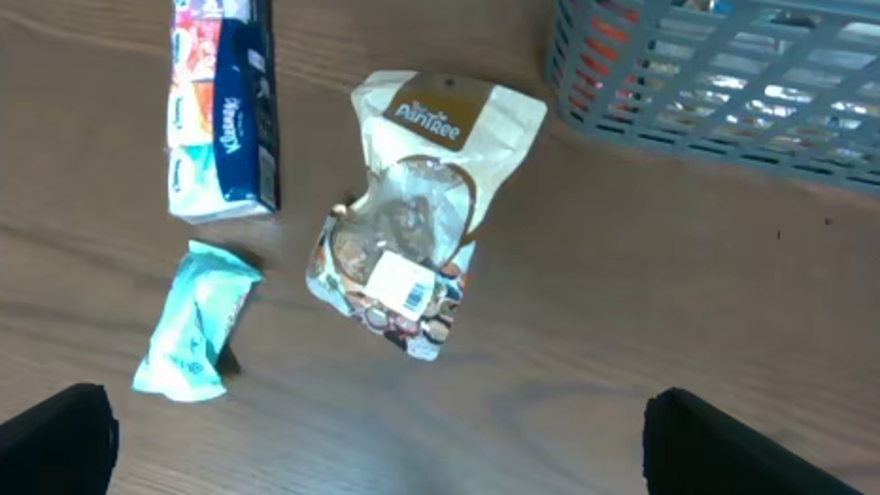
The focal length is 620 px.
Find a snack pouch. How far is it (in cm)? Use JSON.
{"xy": [450, 127], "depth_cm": 47.0}
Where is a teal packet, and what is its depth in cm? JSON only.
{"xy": [214, 278], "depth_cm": 46.0}
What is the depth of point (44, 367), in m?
0.502
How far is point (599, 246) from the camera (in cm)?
48.4
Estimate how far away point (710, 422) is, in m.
0.079
